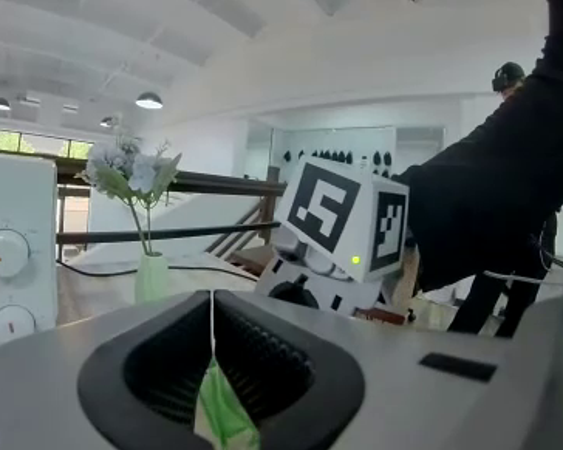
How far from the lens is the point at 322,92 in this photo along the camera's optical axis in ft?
9.092

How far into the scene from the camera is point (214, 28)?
2.772m

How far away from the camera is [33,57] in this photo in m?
1.983

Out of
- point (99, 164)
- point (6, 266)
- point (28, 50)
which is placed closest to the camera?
point (6, 266)

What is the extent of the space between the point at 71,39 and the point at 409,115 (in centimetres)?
580.2

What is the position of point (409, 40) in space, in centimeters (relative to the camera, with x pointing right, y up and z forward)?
(161.4, 196.2, 217.9)

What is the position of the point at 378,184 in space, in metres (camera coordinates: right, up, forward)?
(0.062, 0.024, 0.151)

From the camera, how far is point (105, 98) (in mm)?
3894

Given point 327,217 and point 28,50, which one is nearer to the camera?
point 327,217

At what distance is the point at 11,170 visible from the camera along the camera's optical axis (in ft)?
0.338

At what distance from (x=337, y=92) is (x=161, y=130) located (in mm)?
3897

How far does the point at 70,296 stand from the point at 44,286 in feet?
0.845

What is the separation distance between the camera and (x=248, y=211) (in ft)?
11.166

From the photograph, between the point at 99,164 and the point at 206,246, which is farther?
the point at 206,246

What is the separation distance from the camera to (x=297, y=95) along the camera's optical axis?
2926 mm

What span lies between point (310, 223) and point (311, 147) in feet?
15.653

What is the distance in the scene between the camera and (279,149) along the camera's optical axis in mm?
4984

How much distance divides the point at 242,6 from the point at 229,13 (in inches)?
8.01

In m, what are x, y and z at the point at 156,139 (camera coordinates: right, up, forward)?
(-2.815, 1.937, 4.612)

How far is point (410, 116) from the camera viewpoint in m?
3.566

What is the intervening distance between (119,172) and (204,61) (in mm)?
4572

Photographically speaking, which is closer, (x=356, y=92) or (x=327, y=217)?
(x=327, y=217)

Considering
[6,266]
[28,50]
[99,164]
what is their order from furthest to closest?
[28,50] > [99,164] > [6,266]
